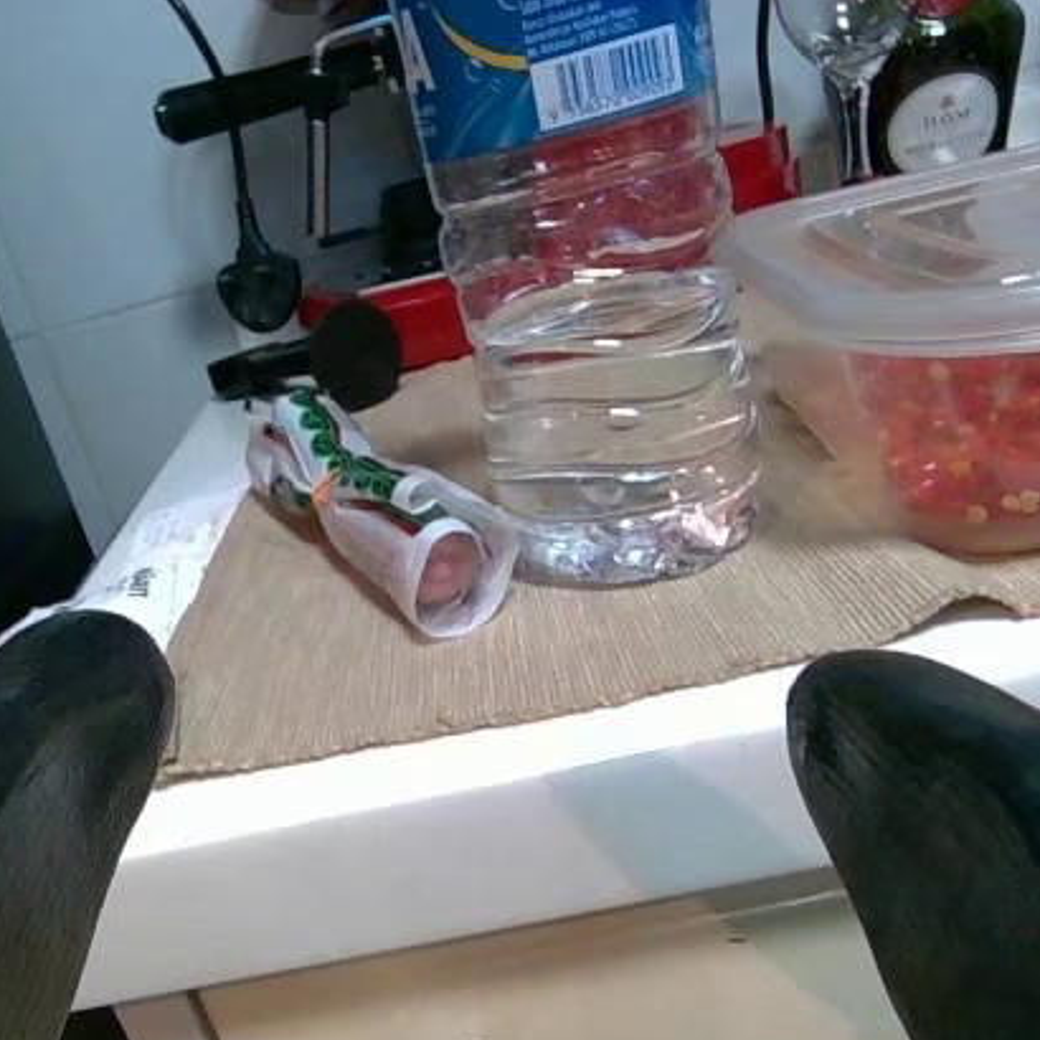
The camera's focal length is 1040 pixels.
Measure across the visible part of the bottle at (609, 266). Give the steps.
Real span ≈ 5.3 cm
Edges: (455, 285), (709, 255)
Span in the image = √((709 - 455)² + (285 - 255)²) = 256 px
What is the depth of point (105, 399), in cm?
73.8
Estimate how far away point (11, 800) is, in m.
0.068
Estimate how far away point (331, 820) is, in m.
0.192
